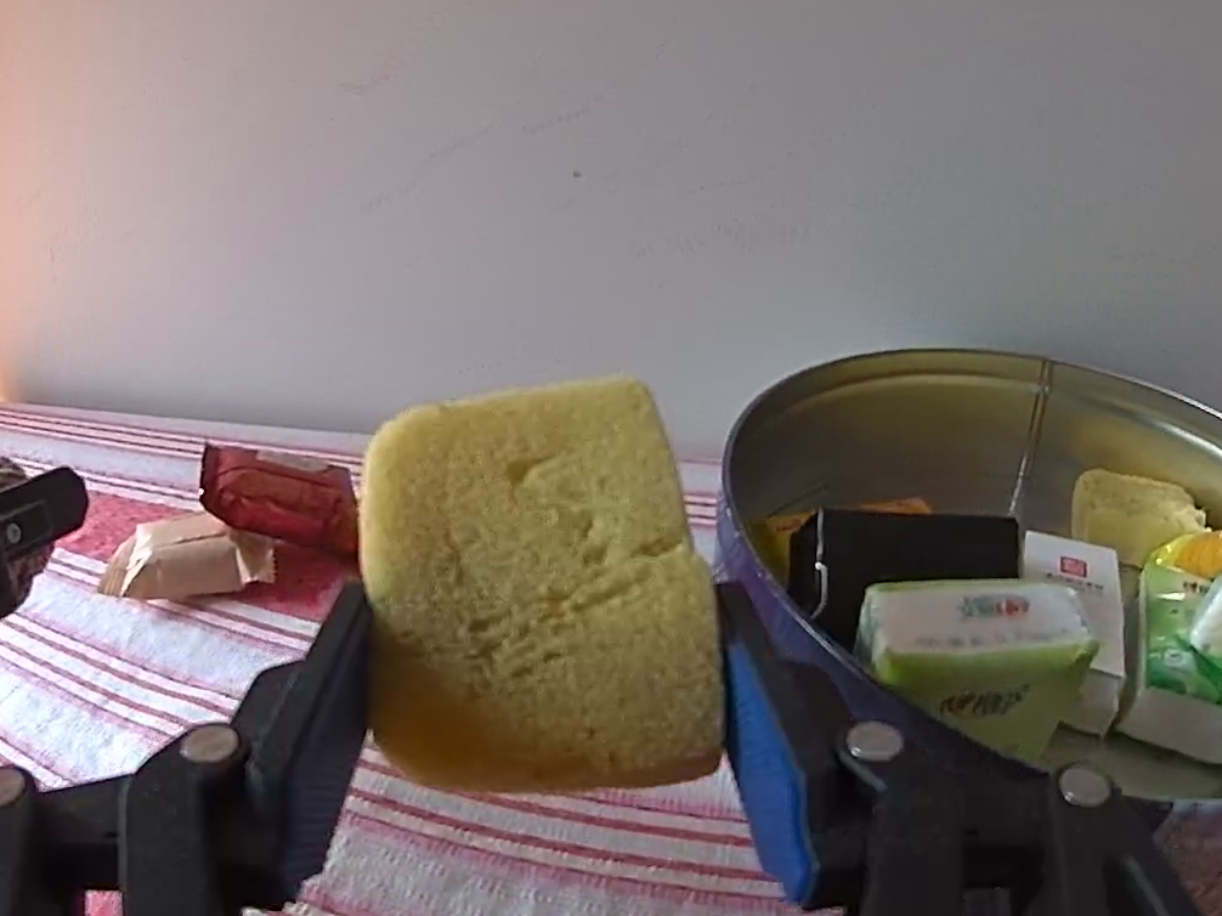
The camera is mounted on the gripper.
Input: Pick the item nearer the photo's left edge: the red snack packet at (271, 495) or the yellow sponge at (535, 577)?
Output: the red snack packet
Input: If the yellow sponge and the red snack packet at (271, 495) traded places, would the red snack packet at (271, 495) end up to the right or left of the yellow sponge?
Output: right
Input: Flicking between left and right images of a stereo camera here, which would appear to jump less: the yellow sponge or the red snack packet at (271, 495)?
Output: the red snack packet
Input: Suppose a laser rangefinder on the camera measures both. Which reflection returns sooner, the red snack packet at (271, 495) or the yellow sponge?
Output: the yellow sponge
